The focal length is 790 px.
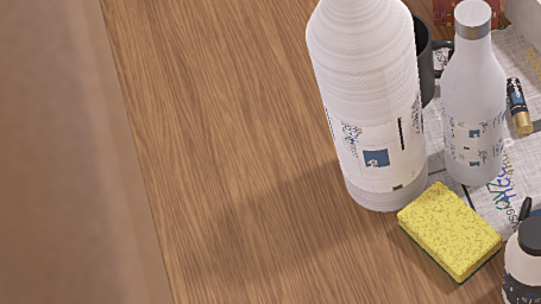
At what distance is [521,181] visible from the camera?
78.3 centimetres

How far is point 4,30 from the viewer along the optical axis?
713 millimetres

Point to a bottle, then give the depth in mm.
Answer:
(369, 83), 621 mm

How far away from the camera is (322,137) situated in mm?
866

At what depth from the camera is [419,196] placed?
0.77 meters

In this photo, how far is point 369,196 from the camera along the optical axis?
30.72 inches

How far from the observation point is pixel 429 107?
856mm
